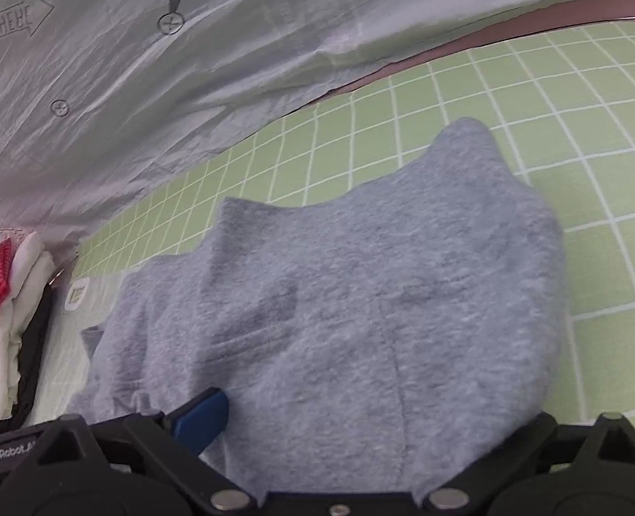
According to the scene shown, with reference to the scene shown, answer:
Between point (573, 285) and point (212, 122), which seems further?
point (212, 122)

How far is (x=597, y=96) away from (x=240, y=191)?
1.006 ft

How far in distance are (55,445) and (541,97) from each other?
0.997ft

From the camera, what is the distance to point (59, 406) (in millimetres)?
364

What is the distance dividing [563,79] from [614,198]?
11.9 cm

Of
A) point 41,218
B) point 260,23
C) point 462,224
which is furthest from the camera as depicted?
point 41,218

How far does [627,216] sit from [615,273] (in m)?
0.035

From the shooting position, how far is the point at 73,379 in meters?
0.367

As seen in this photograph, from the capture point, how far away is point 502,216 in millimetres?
119

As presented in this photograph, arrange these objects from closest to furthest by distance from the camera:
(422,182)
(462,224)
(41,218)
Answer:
(462,224), (422,182), (41,218)

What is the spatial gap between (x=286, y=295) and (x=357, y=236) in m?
0.040

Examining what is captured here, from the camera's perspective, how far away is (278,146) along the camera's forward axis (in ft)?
1.146

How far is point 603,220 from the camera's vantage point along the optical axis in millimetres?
146

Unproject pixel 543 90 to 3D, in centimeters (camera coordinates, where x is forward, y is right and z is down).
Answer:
(21.1, 15.6, -12.5)

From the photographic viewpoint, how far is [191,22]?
0.295m

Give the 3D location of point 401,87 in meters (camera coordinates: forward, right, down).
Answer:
(0.295, 0.070, -0.150)

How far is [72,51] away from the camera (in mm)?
298

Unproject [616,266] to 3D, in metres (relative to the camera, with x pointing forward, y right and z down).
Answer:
(0.131, 0.137, 0.000)

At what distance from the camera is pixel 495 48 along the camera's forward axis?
0.264 metres

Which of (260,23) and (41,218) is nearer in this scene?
(260,23)

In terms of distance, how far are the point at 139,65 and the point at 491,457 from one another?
0.430 metres

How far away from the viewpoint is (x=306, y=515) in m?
0.049

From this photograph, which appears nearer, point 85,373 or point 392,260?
point 392,260
